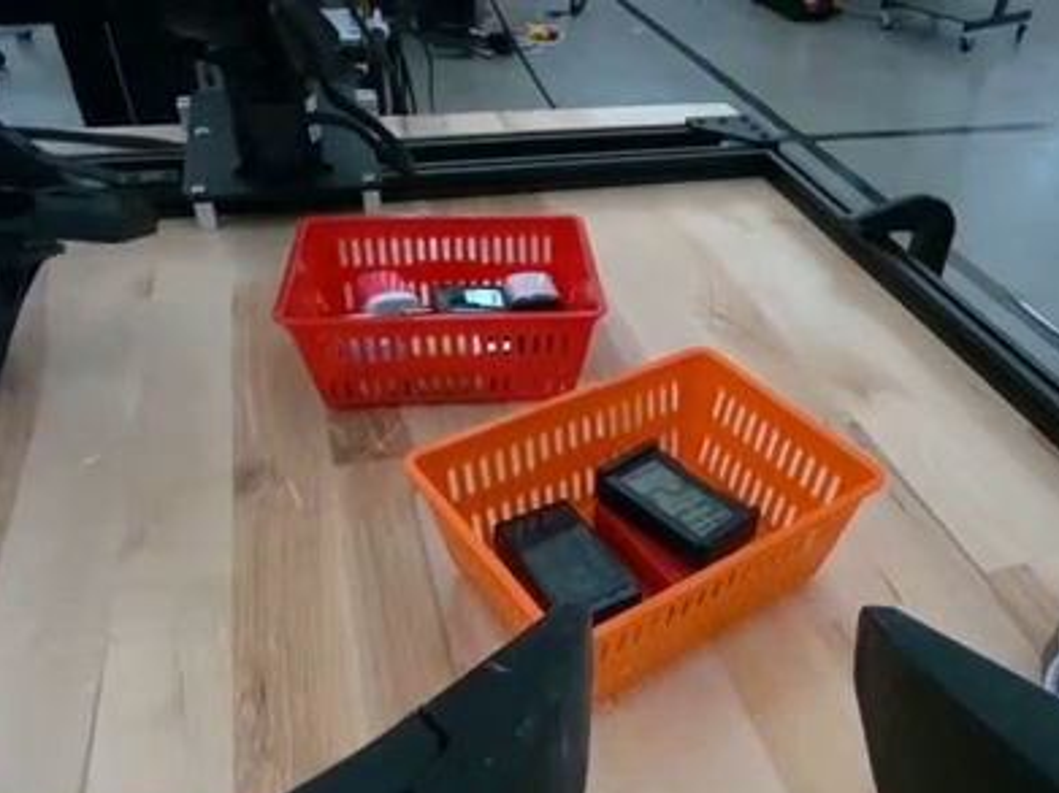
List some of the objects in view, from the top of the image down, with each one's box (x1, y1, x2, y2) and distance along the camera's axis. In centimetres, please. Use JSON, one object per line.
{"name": "red plastic basket", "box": [274, 217, 604, 409], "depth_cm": 41.8}
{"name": "black digital device", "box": [433, 287, 506, 311], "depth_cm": 46.2}
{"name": "orange plastic basket", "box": [406, 349, 883, 698], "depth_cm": 40.9}
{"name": "black digital device", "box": [596, 441, 758, 566], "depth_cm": 35.5}
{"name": "black digital device", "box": [493, 501, 642, 622], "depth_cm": 35.1}
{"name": "red box", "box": [593, 501, 696, 595], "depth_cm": 35.4}

